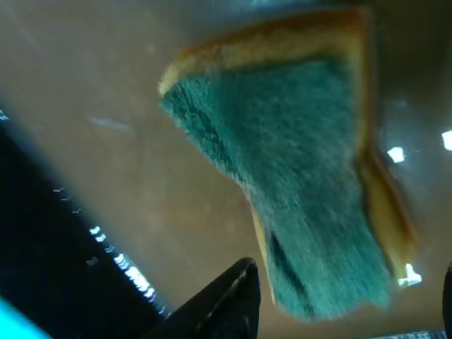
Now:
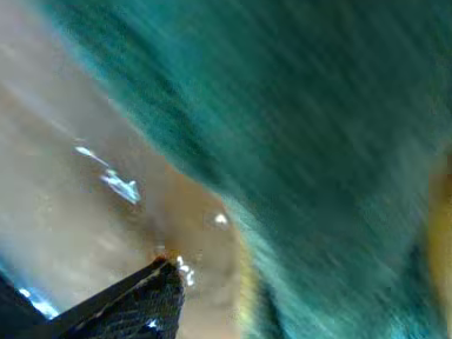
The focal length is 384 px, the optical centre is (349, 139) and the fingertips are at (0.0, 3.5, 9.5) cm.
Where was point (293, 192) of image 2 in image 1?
[271, 172]
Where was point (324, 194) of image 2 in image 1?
[285, 172]
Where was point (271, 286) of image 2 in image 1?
[274, 233]
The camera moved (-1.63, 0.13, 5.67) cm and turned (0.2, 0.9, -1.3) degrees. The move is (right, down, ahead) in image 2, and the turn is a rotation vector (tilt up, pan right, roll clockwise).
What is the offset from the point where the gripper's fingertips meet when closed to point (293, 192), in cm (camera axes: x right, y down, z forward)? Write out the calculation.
In image 1: (271, 172)
Lens distortion: small, but the point shifts too little to triangulate reliably
Depth ≈ 7.7 cm
Right of the camera = (x − centre x) × depth / focal length = (293 − 349) × 7.7 / 384 = -1.1 cm
Down from the camera = (y − centre y) × depth / focal length = (192 − 139) × 7.7 / 384 = 1.1 cm
From the fingertips = (right, down, depth) − fingertips = (-1.1, 1.1, 7.7) − (0.0, 3.5, 9.5) = (-1.1, -2.4, -1.8) cm
Between the fingers? no
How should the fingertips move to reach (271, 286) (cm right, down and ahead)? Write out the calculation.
In image 1: (274, 233)
Lens distortion: small
With the camera's turn undone = (274, 233) rotated by (-0.2, -0.9, 1.3) degrees = (266, 233)
Disparity in y = 233 − 286 = -53 px
Pixels from centre = 233 − 139 = 94 px
Depth = (focal length × move down − pixels from centre × move ahead) / disparity = (384 × 0.13 − 94 × 5.67) / (-53) = (49.92 − 532.98) / (-53) = -483.06 / (-53) = 9.1 cm
Right of the camera = (x − centre x) × depth / focal length = (271 − 349) × 9.1 / 384 = -1.8 cm
Down from the camera = (y − centre y) × depth / focal length = (286 − 139) × 9.1 / 384 = 3.5 cm
From the fingertips = (right, down, depth) − fingertips = (-1.8, 3.5, 9.1) − (0.0, 3.5, 9.5) = (-1.8, 0.0, -0.4) cm
Between the fingers? yes
